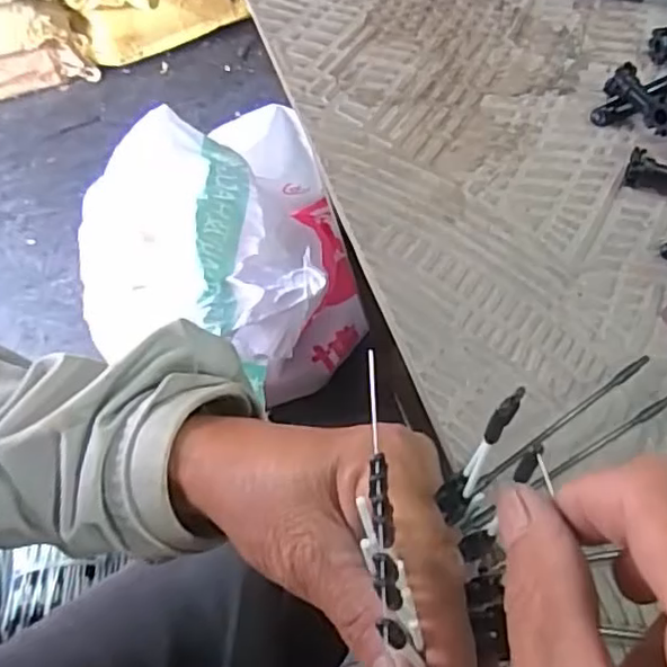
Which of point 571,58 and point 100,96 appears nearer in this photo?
point 571,58

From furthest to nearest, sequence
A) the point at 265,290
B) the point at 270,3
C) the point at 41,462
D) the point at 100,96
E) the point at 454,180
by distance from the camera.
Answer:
the point at 100,96
the point at 265,290
the point at 270,3
the point at 454,180
the point at 41,462

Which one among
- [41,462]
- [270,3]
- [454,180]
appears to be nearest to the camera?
[41,462]

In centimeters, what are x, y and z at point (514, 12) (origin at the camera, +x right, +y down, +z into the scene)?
(11.6, -20.8, 40.1)

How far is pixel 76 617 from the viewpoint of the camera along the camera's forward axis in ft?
1.72

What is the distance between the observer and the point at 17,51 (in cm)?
157.0

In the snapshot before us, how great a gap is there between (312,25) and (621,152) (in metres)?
0.21

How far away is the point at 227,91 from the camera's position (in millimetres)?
1601

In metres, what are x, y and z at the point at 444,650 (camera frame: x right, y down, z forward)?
(0.033, 0.085, 0.194)

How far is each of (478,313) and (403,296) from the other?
37mm

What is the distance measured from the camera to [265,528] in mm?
236

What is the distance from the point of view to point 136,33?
159.9 cm

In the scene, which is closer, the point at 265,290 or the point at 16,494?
the point at 16,494

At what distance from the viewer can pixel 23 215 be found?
150.7 cm

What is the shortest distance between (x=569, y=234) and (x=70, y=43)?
156.7 cm

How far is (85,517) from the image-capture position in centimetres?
27.6

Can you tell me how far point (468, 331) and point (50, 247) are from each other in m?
1.32

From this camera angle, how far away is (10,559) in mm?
968

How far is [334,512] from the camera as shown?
0.741 feet

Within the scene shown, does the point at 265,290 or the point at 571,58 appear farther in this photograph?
the point at 265,290

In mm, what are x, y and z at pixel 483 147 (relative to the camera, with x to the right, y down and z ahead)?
(84, -105, 356)

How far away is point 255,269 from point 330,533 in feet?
1.44

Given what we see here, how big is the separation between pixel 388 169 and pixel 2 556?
2.690 ft
